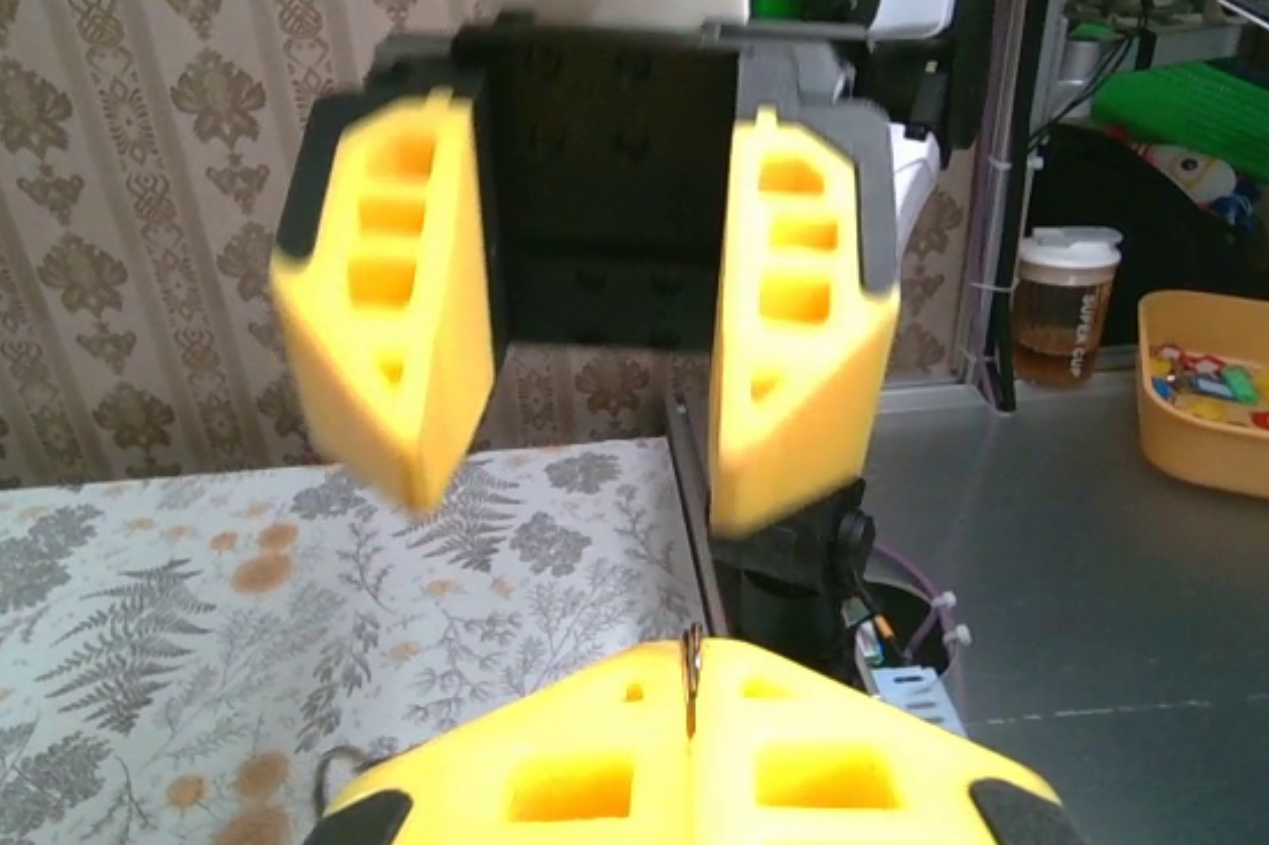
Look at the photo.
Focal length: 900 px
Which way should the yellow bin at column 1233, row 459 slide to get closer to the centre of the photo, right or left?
left

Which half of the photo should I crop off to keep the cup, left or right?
left

